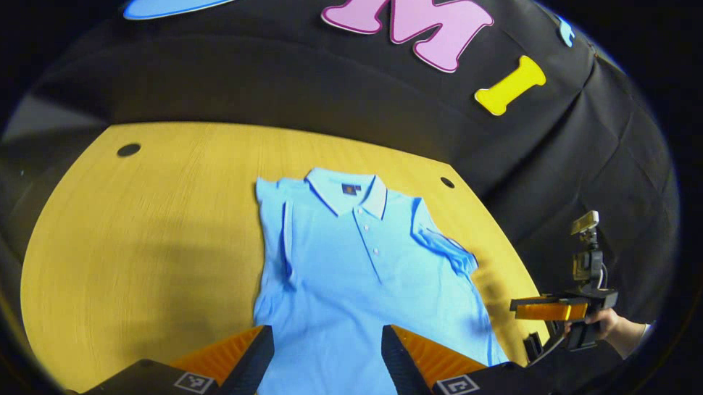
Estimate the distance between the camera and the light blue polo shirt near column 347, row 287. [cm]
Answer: ~27.3 cm
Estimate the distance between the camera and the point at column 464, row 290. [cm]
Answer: ~35.3 cm
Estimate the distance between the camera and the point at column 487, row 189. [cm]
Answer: ~84.3 cm
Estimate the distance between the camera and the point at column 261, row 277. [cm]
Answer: ~23.4 cm
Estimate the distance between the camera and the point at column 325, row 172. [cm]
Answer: ~44.6 cm
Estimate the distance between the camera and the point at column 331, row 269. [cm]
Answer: ~28.5 cm
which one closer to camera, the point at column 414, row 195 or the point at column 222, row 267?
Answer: The point at column 222, row 267
